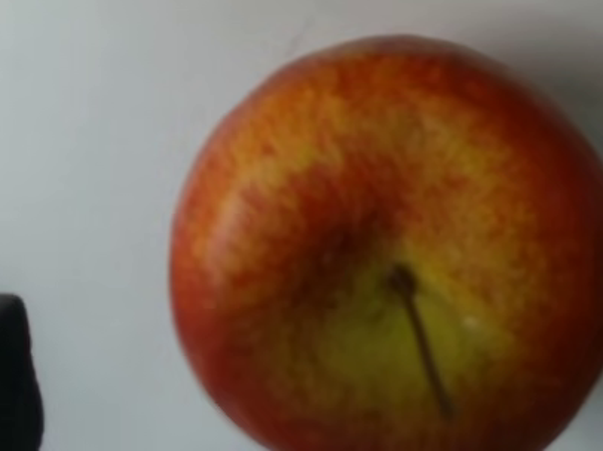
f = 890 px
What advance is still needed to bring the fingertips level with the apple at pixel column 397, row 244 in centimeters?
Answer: 1.8
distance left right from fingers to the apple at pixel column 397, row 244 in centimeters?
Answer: 0.4 right
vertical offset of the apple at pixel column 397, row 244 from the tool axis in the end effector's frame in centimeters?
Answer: 0.2 up
